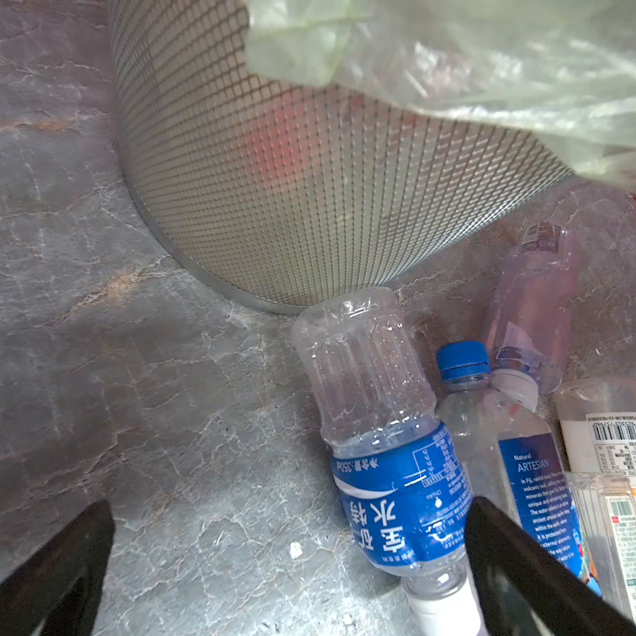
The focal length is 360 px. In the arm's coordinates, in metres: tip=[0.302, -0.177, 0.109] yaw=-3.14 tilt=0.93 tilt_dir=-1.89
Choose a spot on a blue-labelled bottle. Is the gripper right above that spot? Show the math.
Blue-labelled bottle: pixel (396, 469)
Where the gripper would land: (205, 502)
Error right in the image ≈ 0.074 m
Error up in the image ≈ 0.013 m
Image right, in the arm's axes = (cos(yaw), sin(yaw)) = (cos(-3.14), sin(-3.14)) = (-1.000, -0.002)
Image up, in the arm's axes = (-sin(yaw), cos(yaw)) = (0.002, -1.000)
Move = error right × image right + error up × image up = 0.074 × (-1.000, -0.002) + 0.013 × (0.002, -1.000) = (-0.074, -0.013) m
Goal = tip + move = (0.302, -0.177) + (-0.074, -0.013) = (0.228, -0.190) m
Length of the move = √((-0.074)² + (-0.013)²) = 0.075 m
Lined up (within 0.02 m)? 0.075 ≥ 0.02, so no
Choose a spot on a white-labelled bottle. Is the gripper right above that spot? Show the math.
White-labelled bottle: pixel (605, 412)
Where the gripper would land: (205, 502)
Error right in the image ≈ 0.283 m
Error up in the image ≈ 0.051 m
Image right, in the arm's axes = (cos(yaw), sin(yaw)) = (cos(-3.14), sin(-3.14)) = (-1.000, -0.002)
Image up, in the arm's axes = (-sin(yaw), cos(yaw)) = (0.002, -1.000)
Move = error right × image right + error up × image up = 0.283 × (-1.000, -0.002) + 0.051 × (0.002, -1.000) = (-0.283, -0.052) m
Goal = tip + move = (0.302, -0.177) + (-0.283, -0.052) = (0.019, -0.229) m
Length of the move = √((-0.283)² + (-0.052)²) = 0.288 m
Lined up (within 0.02 m)? 0.288 ≥ 0.02, so no
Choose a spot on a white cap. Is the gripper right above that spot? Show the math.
White cap: pixel (513, 382)
Where the gripper would land: (205, 502)
Error right in the image ≈ 0.195 m
Error up in the image ≈ 0.065 m
Image right, in the arm's axes = (cos(yaw), sin(yaw)) = (cos(-3.14), sin(-3.14)) = (-1.000, -0.002)
Image up, in the arm's axes = (-sin(yaw), cos(yaw)) = (0.002, -1.000)
Move = error right × image right + error up × image up = 0.195 × (-1.000, -0.002) + 0.065 × (0.002, -1.000) = (-0.195, -0.065) m
Goal = tip + move = (0.302, -0.177) + (-0.195, -0.065) = (0.107, -0.242) m
Length of the move = √((-0.195)² + (-0.065)²) = 0.206 m
Lined up (within 0.02 m)? 0.206 ≥ 0.02, so no
